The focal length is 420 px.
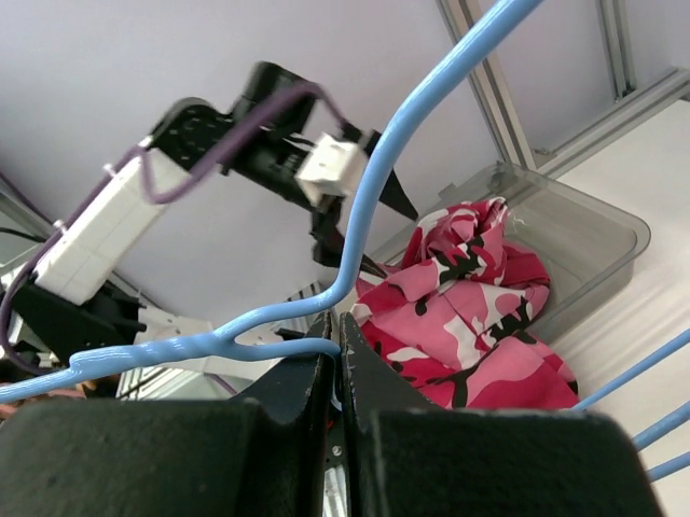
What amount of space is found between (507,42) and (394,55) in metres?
0.21

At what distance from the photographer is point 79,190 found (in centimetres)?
70.1

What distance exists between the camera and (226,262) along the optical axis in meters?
0.84

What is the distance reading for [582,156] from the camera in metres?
0.73

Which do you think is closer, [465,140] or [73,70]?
[73,70]

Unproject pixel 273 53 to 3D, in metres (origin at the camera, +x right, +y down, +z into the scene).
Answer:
(-0.111, -0.324, 0.651)

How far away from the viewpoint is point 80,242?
0.39 metres

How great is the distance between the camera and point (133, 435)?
0.03 m

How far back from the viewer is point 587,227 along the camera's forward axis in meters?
0.58

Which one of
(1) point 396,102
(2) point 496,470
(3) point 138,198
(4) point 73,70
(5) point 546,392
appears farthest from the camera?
(1) point 396,102

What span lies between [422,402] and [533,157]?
72.7 centimetres

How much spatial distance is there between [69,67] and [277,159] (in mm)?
434

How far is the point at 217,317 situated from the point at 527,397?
0.66 metres

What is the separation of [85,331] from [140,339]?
0.06 meters

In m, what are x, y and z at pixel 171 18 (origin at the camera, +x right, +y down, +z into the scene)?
(-0.248, -0.349, 0.600)

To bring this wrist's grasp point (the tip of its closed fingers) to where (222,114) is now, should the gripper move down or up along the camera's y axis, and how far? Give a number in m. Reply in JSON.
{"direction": "up", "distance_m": 0.159}

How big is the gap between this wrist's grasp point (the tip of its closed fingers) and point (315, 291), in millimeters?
749

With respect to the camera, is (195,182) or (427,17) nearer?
(195,182)

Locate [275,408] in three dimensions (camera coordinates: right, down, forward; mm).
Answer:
(-12, 24, 70)

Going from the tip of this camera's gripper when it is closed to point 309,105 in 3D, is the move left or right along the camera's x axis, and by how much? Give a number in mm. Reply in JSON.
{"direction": "left", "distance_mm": 31}

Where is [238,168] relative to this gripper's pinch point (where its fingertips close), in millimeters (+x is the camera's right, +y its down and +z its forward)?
(-101, -112, 267)

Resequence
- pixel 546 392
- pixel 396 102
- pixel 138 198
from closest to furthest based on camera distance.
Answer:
pixel 138 198 → pixel 546 392 → pixel 396 102

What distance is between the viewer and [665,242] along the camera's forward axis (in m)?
0.56

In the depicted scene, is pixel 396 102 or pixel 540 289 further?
pixel 396 102

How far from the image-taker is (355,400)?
0.253 feet

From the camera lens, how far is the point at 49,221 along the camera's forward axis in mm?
714

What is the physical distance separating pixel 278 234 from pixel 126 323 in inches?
16.34
